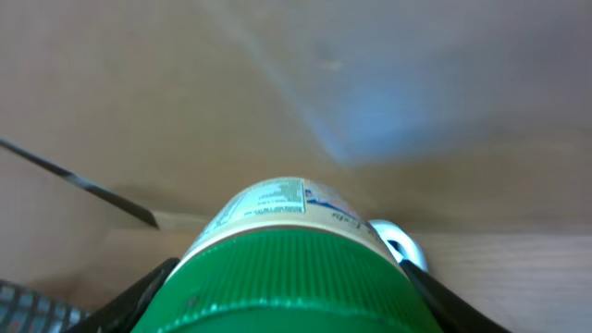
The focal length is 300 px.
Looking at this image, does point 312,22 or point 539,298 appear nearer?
point 312,22

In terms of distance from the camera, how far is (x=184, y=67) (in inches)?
8.05

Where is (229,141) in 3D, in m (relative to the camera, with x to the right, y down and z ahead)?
(-0.058, -0.022, 0.275)

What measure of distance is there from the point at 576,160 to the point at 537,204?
0.204 ft

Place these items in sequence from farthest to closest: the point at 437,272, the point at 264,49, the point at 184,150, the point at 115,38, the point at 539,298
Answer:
the point at 184,150
the point at 437,272
the point at 539,298
the point at 115,38
the point at 264,49

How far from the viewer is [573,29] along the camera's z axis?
0.405 feet

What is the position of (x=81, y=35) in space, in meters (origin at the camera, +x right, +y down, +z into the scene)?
(-0.147, -0.090, 0.206)

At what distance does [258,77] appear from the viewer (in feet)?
0.64

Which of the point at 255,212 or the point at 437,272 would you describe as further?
the point at 437,272

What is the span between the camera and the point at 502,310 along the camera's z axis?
0.24 m

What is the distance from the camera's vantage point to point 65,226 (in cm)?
75.3

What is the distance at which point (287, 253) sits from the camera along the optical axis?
0.07 m

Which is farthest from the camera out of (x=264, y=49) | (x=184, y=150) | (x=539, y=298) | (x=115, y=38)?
(x=184, y=150)

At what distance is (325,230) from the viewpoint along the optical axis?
0.08m

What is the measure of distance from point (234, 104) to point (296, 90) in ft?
0.18

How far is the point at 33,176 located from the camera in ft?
2.33

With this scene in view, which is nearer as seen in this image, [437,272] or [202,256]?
[202,256]

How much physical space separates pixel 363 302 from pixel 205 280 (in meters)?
0.03

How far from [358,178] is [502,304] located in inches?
6.05

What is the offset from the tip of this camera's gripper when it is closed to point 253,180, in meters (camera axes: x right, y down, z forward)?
(-0.044, -0.017, 0.245)

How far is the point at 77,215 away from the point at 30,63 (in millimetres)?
656

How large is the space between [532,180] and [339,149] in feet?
0.45

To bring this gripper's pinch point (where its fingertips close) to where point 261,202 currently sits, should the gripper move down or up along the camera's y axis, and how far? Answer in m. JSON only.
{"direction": "up", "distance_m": 0.024}

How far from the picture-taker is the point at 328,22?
5.85 inches

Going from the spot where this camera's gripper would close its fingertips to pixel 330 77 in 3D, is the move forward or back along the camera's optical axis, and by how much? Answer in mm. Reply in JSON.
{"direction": "forward", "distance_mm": 84}

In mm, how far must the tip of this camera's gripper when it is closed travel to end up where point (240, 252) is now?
32

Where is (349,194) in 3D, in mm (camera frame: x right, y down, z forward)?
(56, 30, 302)
